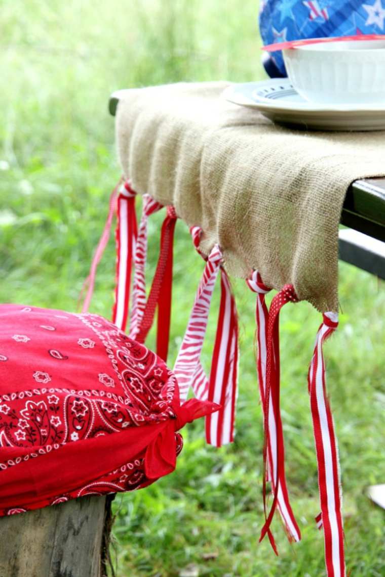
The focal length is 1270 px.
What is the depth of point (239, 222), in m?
1.200
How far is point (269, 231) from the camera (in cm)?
115.3
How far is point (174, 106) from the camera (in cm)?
140.1
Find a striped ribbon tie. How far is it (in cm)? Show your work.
Pixel: (274, 413)
Opposite edges: (255, 270), (290, 540)
Size in the image = sqrt((290 - 255)^2 + (540 - 270)^2) = 272 px
Real size: about 27.0 cm
Distance from the camera = focal length * real size / size in the image = 1270 * 27.0 / 272 = 126.1 cm
